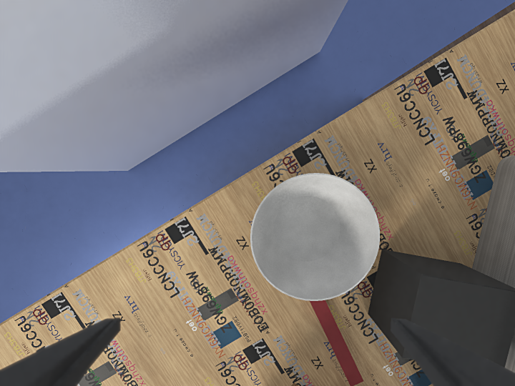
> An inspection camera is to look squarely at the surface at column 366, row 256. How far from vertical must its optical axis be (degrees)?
71°.
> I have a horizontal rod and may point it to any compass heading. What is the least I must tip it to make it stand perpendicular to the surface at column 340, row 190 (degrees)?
28°.
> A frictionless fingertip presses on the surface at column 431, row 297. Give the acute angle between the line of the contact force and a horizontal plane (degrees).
90°.
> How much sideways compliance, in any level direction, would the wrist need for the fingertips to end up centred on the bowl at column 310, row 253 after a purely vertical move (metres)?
0.054 m.
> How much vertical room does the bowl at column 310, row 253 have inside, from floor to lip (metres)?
0.043 m.
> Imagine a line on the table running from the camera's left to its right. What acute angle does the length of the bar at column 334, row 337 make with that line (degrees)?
64°.
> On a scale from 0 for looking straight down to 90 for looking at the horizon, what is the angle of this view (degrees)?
4°.
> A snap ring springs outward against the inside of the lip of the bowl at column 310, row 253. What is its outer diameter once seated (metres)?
0.113 m.
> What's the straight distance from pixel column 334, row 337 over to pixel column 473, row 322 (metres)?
0.130 m.
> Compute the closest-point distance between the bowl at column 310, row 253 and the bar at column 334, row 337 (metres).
0.022 m.
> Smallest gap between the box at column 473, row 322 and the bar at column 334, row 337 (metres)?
0.035 m.
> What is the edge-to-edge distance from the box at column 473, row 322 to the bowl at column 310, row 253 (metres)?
0.025 m.
